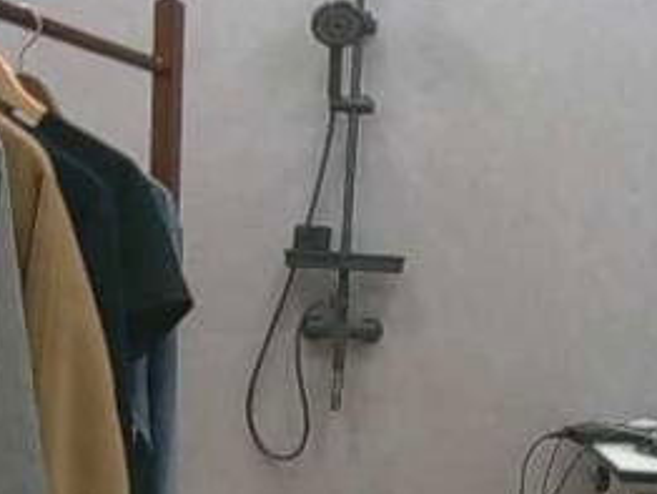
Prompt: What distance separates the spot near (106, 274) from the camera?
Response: 3.6 feet

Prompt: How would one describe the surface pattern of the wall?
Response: The wall is a plain grey with faint, cloudy mottling.

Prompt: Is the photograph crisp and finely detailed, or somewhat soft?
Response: Somewhat soft

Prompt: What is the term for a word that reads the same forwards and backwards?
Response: A palindrome

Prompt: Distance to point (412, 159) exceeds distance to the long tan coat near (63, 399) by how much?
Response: 4.7 feet

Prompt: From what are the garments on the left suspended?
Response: Hangers on a rail

